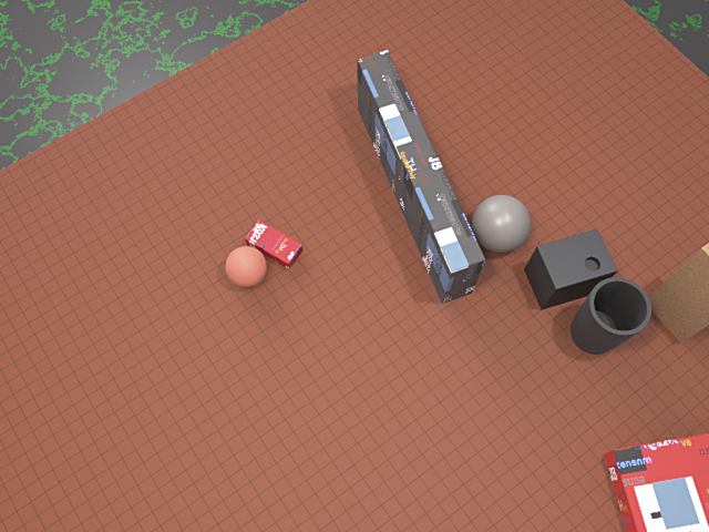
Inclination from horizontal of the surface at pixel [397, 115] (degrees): 0
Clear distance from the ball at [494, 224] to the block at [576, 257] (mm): 16
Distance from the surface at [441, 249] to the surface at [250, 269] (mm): 182
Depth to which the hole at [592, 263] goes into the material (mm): 7
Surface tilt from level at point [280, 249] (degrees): 1
